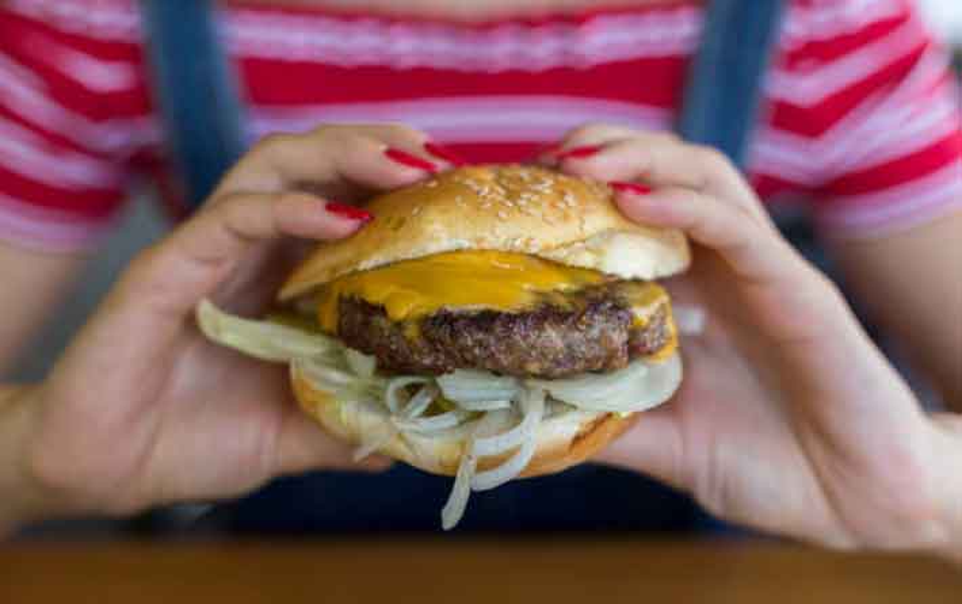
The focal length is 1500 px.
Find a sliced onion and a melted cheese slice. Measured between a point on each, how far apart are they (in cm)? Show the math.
Sliced onion: at (619, 386), depth ≈ 41.3 cm
Melted cheese slice: at (474, 287), depth ≈ 40.3 cm
Difference across the image ≈ 4.8 cm
Depth difference = 41.3 - 40.3 = 1.0 cm
Straight-line distance = sqrt(difference across the image^2 + depth difference^2) = sqrt(4.8^2 + 1.0^2) = 4.9 cm
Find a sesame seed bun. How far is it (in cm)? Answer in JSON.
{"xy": [499, 226], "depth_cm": 40.8}
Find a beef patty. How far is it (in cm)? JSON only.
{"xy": [508, 337], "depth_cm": 40.6}
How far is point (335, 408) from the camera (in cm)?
42.0
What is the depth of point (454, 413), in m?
0.413
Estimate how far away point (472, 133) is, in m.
0.501
